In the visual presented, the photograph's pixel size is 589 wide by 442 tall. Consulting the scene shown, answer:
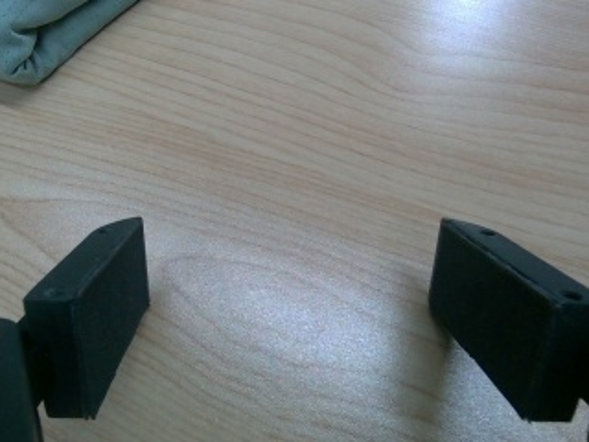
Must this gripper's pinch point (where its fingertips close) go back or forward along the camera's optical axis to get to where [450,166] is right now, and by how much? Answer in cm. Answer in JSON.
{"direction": "forward", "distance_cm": 2.3}

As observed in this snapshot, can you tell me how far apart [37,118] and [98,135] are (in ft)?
0.08

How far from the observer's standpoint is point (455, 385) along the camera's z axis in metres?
0.10

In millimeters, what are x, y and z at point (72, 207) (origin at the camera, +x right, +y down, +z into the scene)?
(-67, -4, 115)

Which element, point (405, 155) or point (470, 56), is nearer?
point (405, 155)

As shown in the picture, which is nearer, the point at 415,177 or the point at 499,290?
the point at 499,290

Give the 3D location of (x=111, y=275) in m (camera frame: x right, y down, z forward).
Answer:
(-0.034, 0.010, 0.071)

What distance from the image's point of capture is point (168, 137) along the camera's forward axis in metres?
0.13

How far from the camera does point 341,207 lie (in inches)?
4.92

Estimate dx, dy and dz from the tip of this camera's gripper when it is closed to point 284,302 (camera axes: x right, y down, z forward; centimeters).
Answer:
(-0.1, 1.6, -0.4)

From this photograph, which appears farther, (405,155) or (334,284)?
(405,155)

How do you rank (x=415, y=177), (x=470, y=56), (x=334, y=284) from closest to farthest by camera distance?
(x=334, y=284)
(x=415, y=177)
(x=470, y=56)

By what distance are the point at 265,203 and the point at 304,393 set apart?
55 millimetres

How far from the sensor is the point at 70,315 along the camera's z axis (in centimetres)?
5.8

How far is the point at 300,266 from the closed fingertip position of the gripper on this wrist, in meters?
0.008

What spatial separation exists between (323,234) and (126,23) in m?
0.12

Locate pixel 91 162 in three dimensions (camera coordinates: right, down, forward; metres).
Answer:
(-0.066, -0.019, 0.124)

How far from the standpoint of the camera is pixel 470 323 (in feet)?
0.27

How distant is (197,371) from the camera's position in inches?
3.83

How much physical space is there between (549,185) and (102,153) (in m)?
0.14

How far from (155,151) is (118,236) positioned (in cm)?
5.7

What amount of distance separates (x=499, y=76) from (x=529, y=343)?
12.4 cm

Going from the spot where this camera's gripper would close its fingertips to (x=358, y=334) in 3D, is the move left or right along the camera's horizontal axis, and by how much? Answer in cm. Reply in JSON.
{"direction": "right", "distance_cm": 1.9}

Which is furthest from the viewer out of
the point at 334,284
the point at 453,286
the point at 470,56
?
the point at 470,56

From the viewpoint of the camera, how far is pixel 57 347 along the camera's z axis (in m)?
0.06

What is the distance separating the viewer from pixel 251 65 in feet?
0.50

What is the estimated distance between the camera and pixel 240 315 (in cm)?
10.5
